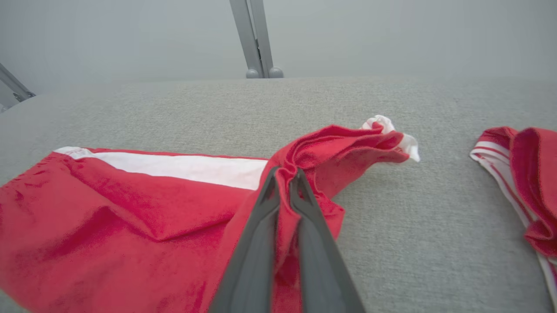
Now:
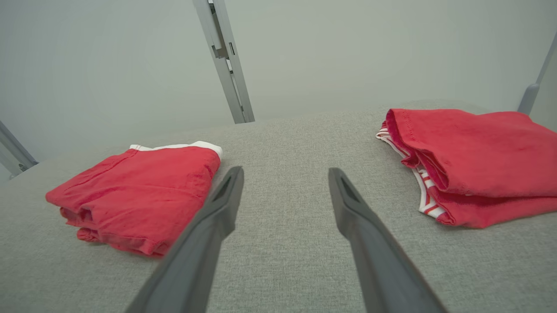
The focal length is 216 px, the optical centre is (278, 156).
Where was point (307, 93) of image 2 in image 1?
[346, 35]
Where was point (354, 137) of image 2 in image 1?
[432, 147]
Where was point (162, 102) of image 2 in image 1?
[155, 30]
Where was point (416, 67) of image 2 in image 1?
[510, 16]
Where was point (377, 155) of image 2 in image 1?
[473, 201]
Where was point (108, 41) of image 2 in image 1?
out of view
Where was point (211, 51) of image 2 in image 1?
out of view
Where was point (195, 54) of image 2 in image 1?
out of view
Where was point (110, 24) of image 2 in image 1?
out of view
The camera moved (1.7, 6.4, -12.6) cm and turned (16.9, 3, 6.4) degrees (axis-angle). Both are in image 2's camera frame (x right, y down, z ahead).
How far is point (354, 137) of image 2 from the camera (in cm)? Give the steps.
Match in image 1: (432, 147)
Lens distortion: small
Corrected for the turn = (432, 147) rotated by (-16.9, -3, -6.4) degrees = (420, 194)
Shift in x = 420 − 354 = 66 px
Pixels from centre = 420 − 278 = 142 px
Depth = (focal length × move right − pixels from centre × move ahead) ÷ shift = (216 × 1.7 − 142 × (-12.6)) ÷ 66 = (367.2 − (-1789.2)) ÷ 66 = 2156.4 ÷ 66 = 32.7 cm
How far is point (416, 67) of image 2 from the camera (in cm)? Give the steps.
Match in image 1: (510, 16)
Lens distortion: too large to triangulate
Depth ≈ 65.4 cm
